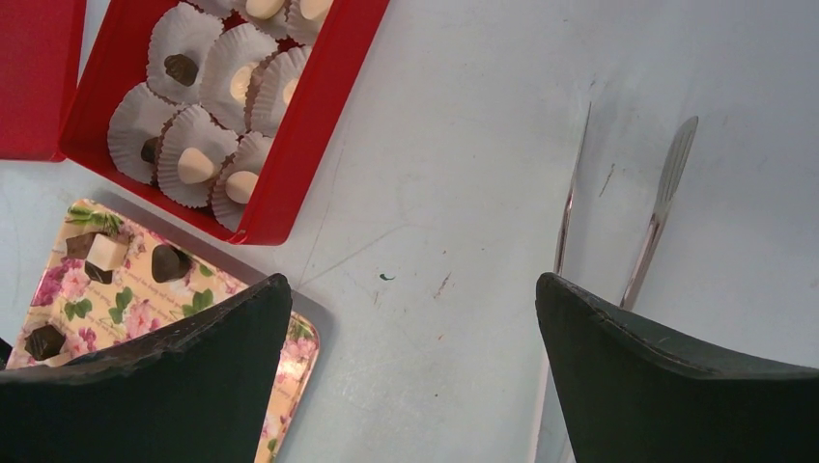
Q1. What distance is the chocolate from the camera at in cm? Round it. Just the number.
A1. 36

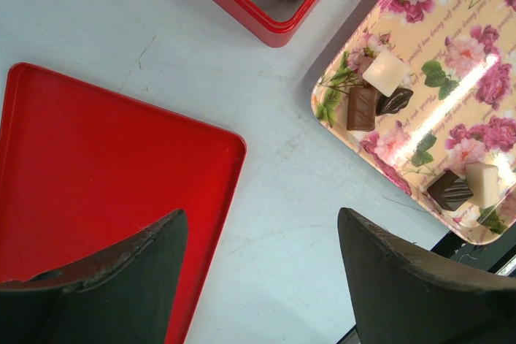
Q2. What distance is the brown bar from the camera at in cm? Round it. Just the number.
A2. 25

